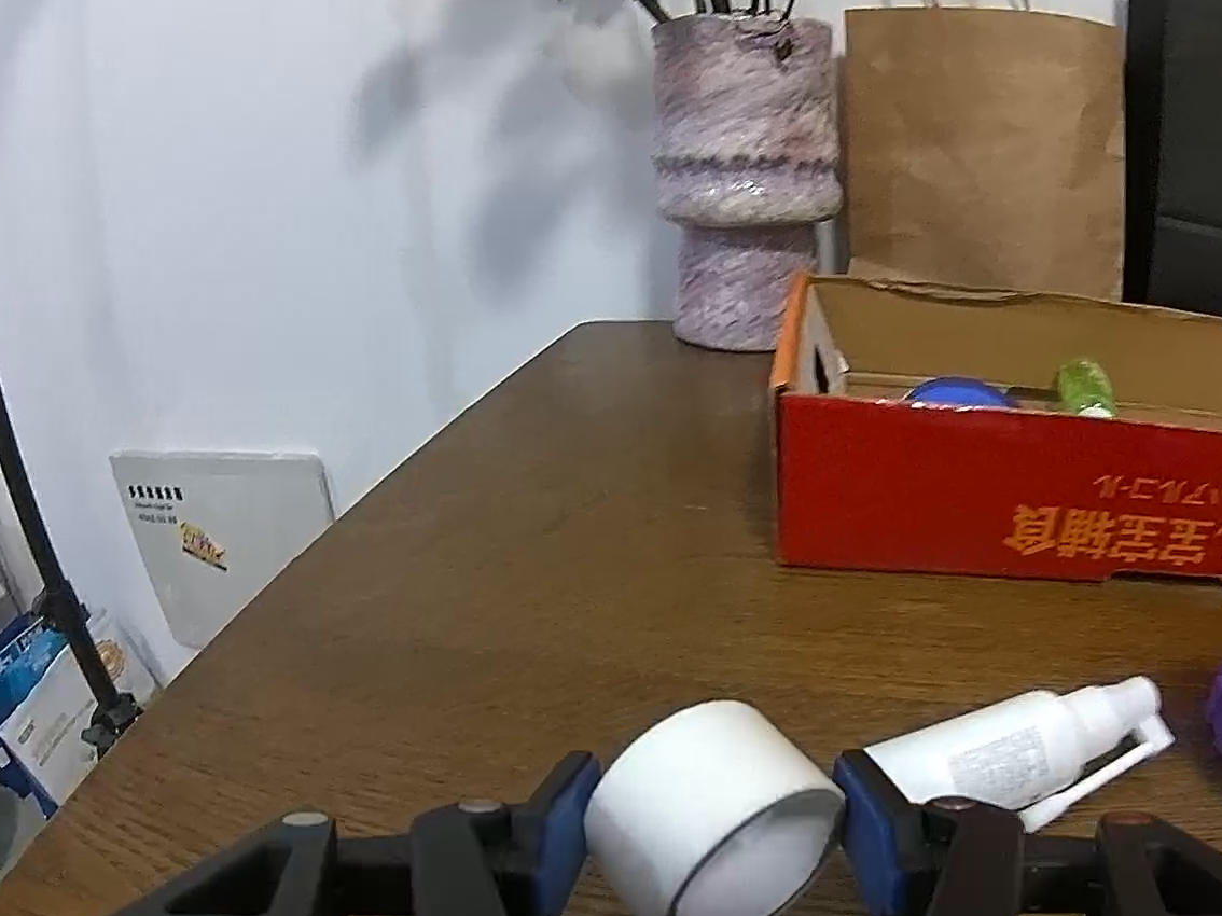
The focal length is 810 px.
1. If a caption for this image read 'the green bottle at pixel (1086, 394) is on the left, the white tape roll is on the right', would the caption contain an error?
yes
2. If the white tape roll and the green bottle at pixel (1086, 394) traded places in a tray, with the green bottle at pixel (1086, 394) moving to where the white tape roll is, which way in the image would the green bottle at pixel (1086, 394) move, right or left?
left
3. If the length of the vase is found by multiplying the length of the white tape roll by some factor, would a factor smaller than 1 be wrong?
yes
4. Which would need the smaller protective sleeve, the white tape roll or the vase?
the white tape roll
